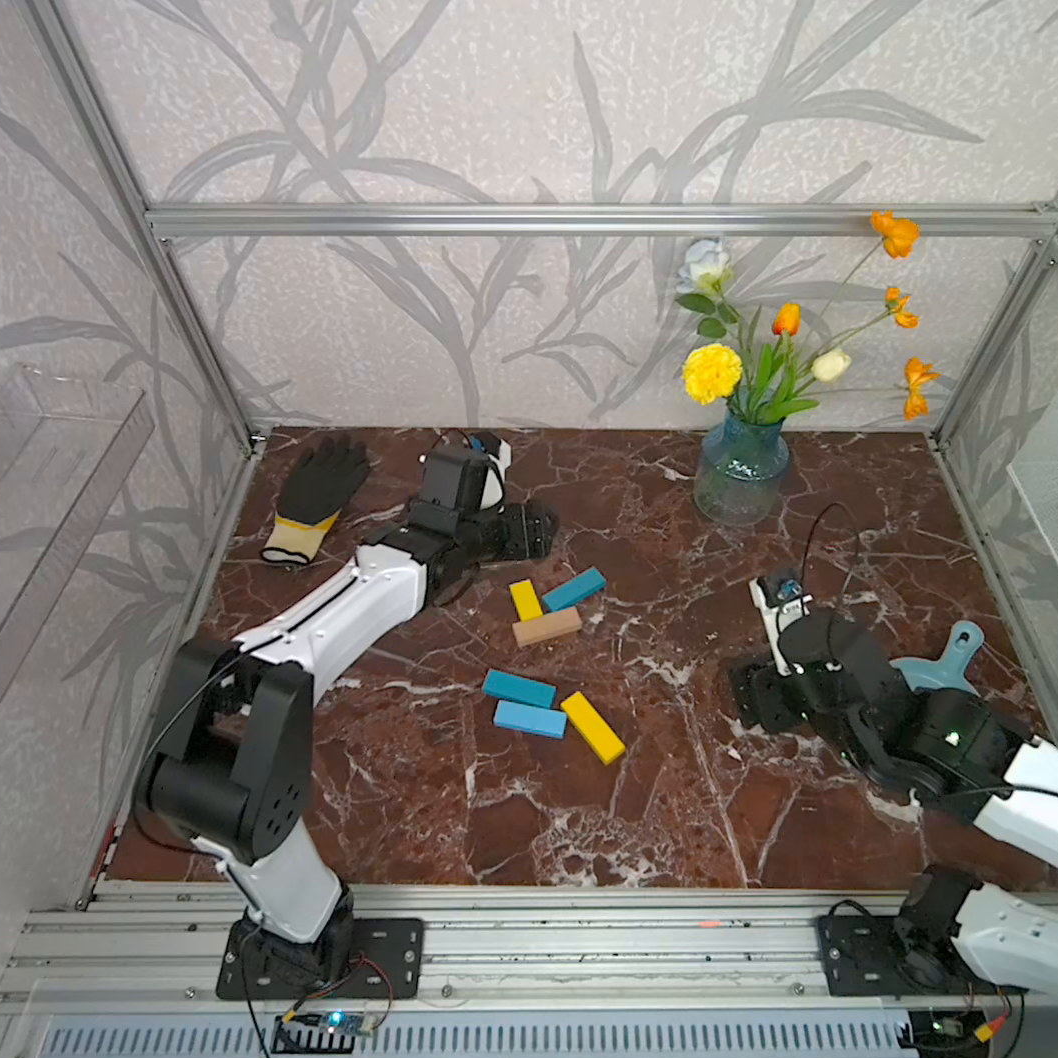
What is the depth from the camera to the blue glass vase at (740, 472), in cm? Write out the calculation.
Opposite edges: (700, 463), (779, 481)
Physical span ~ 11.2 cm
Span in the image = sqrt((779 - 700)**2 + (481 - 463)**2) = 81 px
Focal length ~ 740 px
Depth = focal length * physical span / span in the image = 740 * 11.2 / 81 = 102.3 cm
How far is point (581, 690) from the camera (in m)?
0.935
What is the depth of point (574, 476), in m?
1.185
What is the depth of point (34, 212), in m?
0.793
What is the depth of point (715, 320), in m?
0.991
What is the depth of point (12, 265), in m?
0.765
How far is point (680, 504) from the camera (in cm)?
114.3
